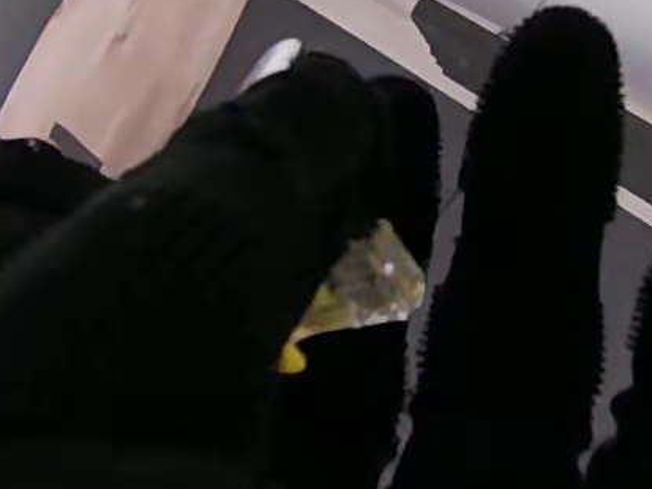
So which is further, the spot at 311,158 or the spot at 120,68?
spot at 120,68
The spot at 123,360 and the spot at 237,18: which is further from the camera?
spot at 237,18
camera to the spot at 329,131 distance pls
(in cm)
8.7
